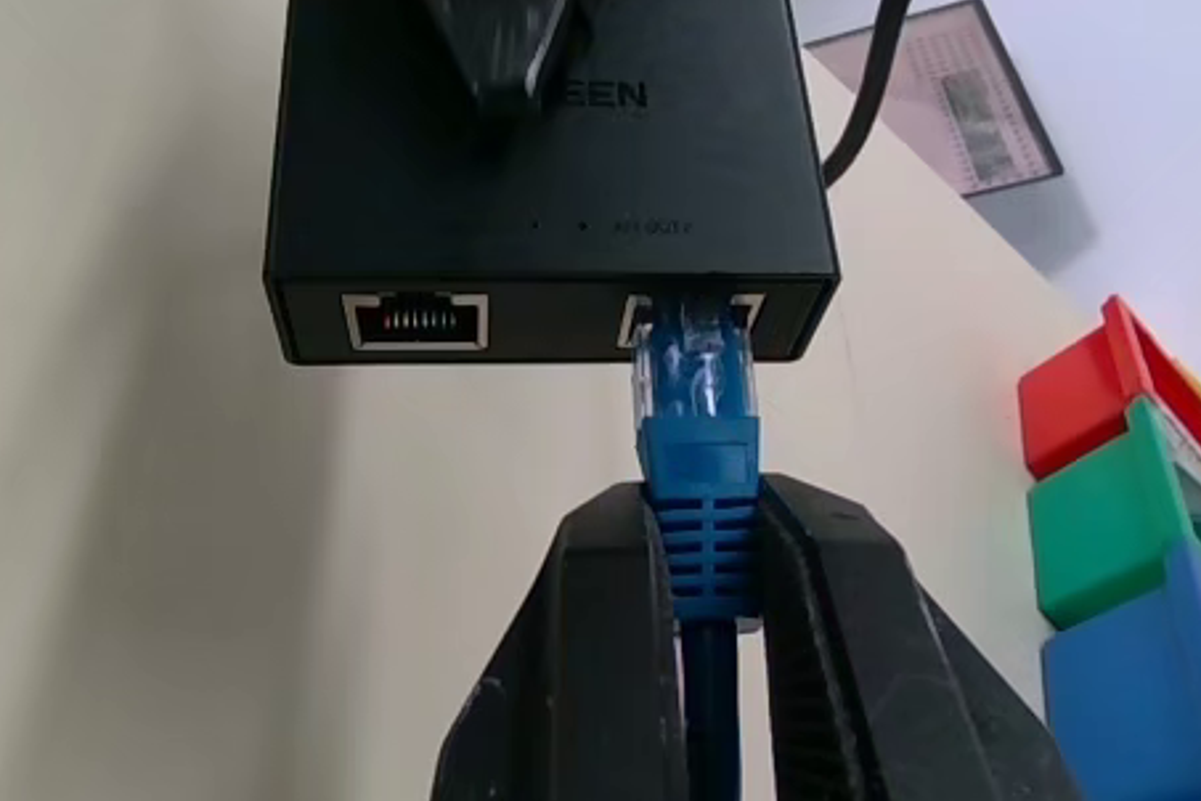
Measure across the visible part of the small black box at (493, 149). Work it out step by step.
Actual size ≈ 6.1 cm
Endpoints: (277, 149), (815, 149)
Size in the image = 815 − 277 = 538 px
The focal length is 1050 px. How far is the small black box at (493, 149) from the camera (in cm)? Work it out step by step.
Distance = focal length × actual size / size in the image = 1050 × 6.1 / 538 = 11.9 cm
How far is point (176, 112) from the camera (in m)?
0.26
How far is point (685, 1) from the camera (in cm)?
13.3
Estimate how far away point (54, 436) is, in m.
0.20
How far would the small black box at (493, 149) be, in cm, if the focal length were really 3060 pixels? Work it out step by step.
Distance = focal length × actual size / size in the image = 3060 × 6.1 / 538 = 34.7 cm
